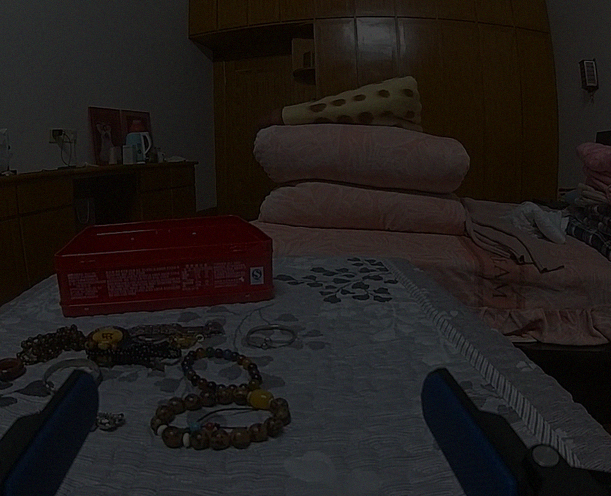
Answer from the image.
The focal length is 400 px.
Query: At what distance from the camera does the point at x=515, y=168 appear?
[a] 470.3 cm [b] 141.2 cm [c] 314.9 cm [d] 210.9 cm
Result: [c] 314.9 cm
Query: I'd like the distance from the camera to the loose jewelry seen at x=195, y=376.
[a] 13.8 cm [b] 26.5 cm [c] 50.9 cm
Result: [b] 26.5 cm
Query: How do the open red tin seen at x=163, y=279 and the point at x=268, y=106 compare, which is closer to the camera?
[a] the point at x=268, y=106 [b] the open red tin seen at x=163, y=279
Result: [b] the open red tin seen at x=163, y=279
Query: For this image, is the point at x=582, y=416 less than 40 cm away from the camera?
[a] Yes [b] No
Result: [a] Yes
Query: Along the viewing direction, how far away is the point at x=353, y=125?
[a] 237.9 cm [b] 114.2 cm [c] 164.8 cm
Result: [b] 114.2 cm
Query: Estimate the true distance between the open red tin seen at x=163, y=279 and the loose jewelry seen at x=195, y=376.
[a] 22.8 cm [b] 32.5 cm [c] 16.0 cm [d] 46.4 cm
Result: [c] 16.0 cm
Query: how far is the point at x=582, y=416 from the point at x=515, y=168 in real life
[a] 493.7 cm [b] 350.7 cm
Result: [b] 350.7 cm
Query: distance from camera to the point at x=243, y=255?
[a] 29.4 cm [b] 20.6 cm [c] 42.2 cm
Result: [c] 42.2 cm
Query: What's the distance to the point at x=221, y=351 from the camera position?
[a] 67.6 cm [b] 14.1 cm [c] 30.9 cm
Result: [c] 30.9 cm
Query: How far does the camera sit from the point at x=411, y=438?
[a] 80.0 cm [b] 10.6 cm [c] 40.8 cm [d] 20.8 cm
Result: [d] 20.8 cm
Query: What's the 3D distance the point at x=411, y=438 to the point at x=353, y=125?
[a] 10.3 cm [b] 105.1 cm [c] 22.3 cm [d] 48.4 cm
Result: [b] 105.1 cm
